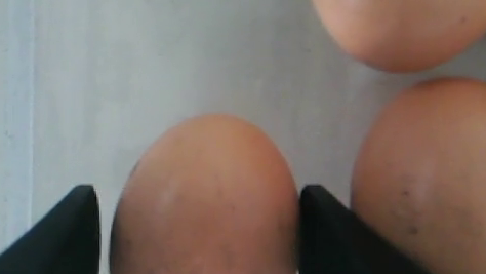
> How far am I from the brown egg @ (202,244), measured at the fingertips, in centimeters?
The fingertips are 2.6cm from the brown egg @ (202,244).
